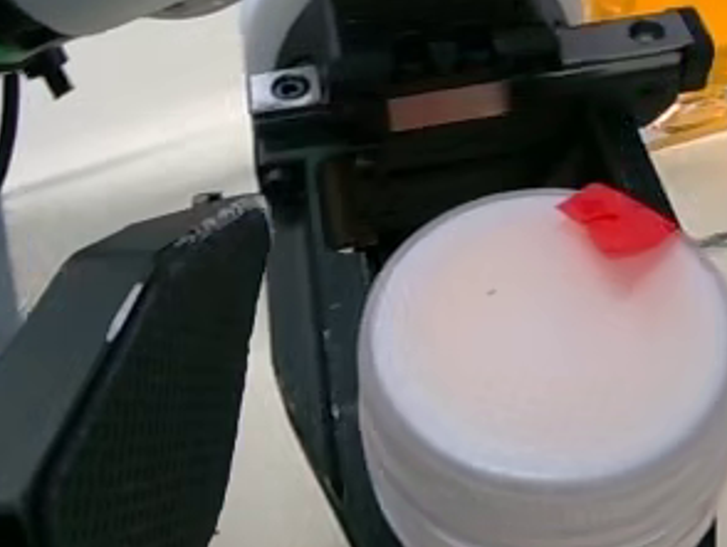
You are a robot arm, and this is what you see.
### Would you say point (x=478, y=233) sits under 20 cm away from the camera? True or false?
True

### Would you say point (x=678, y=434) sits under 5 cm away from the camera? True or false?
False

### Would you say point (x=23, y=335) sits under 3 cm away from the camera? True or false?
False

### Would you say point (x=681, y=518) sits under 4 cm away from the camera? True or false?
False

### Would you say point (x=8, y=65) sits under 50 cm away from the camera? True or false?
True

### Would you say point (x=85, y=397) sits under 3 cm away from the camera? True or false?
False

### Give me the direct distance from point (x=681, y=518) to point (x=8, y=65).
Around 22.3 cm

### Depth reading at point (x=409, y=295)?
Around 9.4 cm

